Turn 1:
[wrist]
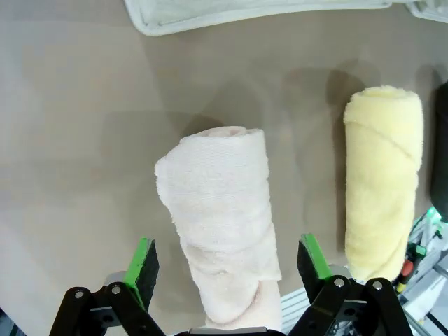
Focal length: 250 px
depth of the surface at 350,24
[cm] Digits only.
20.4
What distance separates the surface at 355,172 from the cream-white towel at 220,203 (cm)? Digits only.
14.3
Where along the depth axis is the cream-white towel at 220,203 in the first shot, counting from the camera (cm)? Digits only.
15.2
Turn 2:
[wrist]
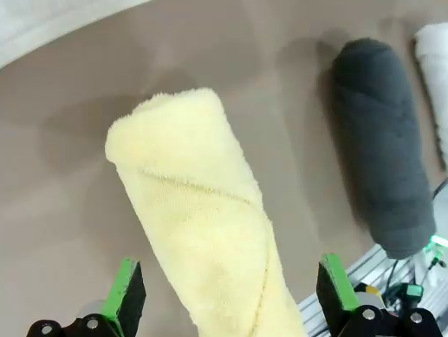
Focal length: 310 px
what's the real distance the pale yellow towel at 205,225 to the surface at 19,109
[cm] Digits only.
15.9
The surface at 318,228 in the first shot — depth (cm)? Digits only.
26.5
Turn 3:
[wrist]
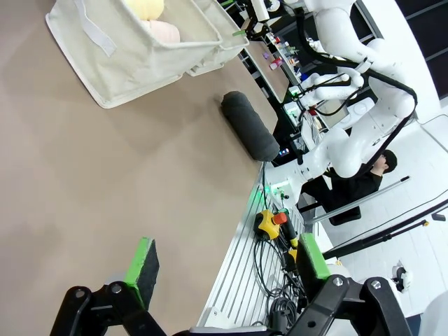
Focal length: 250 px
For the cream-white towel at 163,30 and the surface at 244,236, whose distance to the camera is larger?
surface at 244,236
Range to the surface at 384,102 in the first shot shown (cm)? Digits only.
17.0
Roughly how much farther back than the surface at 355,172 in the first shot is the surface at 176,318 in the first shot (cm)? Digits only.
3.8
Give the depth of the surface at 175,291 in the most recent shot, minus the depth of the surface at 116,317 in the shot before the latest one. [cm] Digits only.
21.4
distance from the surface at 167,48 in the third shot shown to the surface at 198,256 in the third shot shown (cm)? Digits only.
30.0
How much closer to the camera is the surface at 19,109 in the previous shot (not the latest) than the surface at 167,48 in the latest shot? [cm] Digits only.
10.0
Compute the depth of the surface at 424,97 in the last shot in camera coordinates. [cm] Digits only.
327.2
